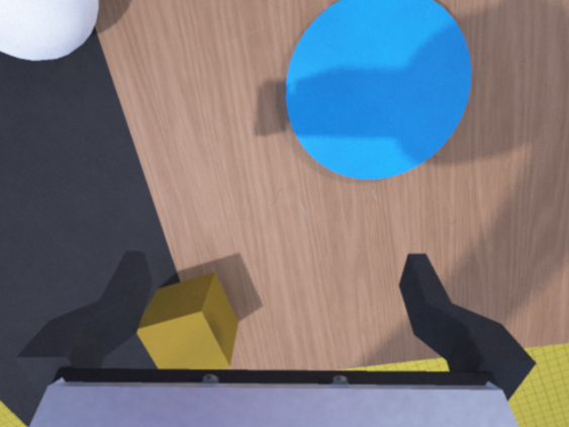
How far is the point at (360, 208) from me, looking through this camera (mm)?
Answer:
244
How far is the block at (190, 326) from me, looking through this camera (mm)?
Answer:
228
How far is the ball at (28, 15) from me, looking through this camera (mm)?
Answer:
159
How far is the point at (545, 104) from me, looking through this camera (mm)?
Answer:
219
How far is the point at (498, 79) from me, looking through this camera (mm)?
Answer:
215
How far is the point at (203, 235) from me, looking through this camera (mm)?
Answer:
253
